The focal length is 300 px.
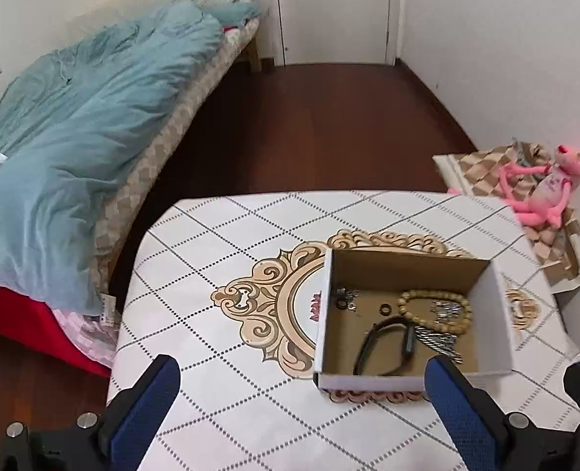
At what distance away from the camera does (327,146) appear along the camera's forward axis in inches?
50.22

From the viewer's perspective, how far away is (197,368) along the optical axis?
278mm

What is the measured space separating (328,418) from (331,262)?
148 mm

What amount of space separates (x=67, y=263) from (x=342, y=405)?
375 mm

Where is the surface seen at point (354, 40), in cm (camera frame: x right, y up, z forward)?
(45.9, 148.6, 187.9)

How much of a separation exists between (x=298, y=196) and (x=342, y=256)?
0.167 metres

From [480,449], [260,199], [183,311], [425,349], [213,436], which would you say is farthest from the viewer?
[260,199]

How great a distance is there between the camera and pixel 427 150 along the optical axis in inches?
48.54

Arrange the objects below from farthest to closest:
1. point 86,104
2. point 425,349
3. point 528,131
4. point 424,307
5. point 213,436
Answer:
1. point 528,131
2. point 86,104
3. point 424,307
4. point 425,349
5. point 213,436

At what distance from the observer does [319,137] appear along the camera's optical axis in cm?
132.5

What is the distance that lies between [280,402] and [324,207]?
258mm

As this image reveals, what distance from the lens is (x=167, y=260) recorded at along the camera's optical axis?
0.373 meters

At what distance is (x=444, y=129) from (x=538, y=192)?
884 millimetres

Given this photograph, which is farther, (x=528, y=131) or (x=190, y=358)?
(x=528, y=131)

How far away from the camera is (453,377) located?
0.082 meters

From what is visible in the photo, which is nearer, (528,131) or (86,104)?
(86,104)

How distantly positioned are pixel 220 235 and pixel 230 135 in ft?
3.723

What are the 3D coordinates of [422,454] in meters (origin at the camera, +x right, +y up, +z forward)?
(0.123, -0.200, 0.202)

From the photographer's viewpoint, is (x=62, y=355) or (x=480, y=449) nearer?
(x=480, y=449)

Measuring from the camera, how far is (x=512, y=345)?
195mm

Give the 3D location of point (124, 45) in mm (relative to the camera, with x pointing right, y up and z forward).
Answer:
(-896, 1064, 1202)

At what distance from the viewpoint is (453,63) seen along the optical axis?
1.171 metres

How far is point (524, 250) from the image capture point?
1.102 feet
